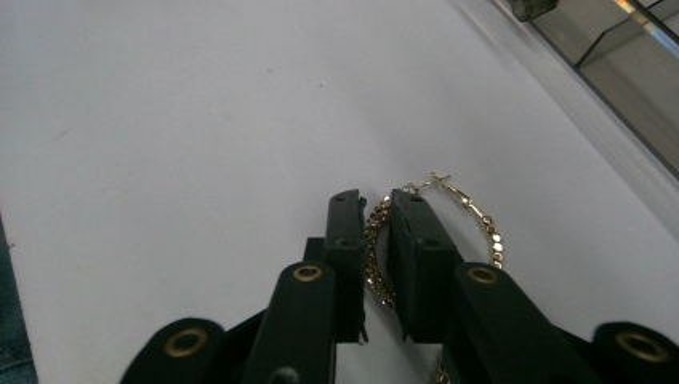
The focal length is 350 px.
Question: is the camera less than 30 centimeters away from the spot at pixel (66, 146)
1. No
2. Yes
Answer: 2.

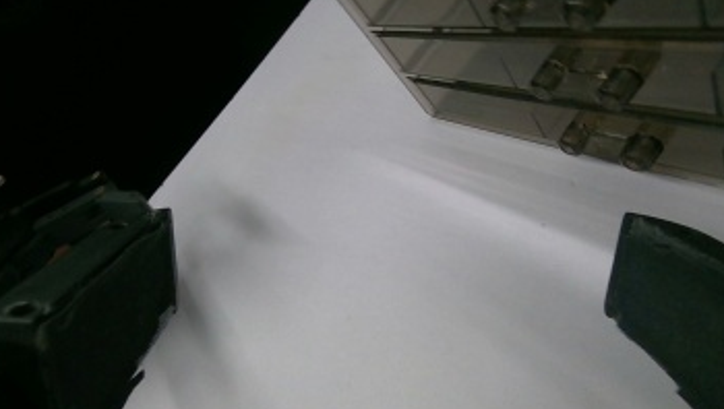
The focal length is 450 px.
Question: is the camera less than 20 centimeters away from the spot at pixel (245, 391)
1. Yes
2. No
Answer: 2.

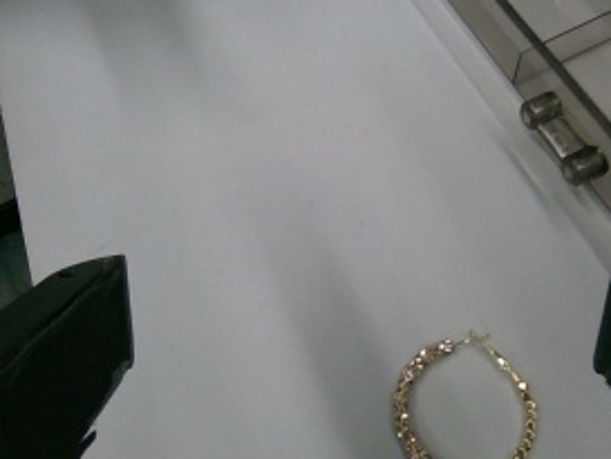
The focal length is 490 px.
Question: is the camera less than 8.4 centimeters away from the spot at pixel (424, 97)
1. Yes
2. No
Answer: 2.

